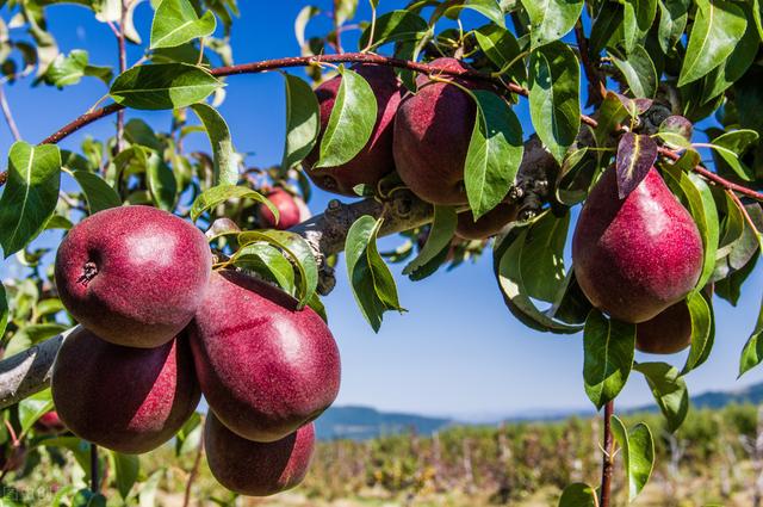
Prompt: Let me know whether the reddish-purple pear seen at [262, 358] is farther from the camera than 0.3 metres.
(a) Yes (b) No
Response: a

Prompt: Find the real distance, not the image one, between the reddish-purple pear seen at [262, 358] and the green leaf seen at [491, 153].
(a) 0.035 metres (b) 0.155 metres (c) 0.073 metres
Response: b

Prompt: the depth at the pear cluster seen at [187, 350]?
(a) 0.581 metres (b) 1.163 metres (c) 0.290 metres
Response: a

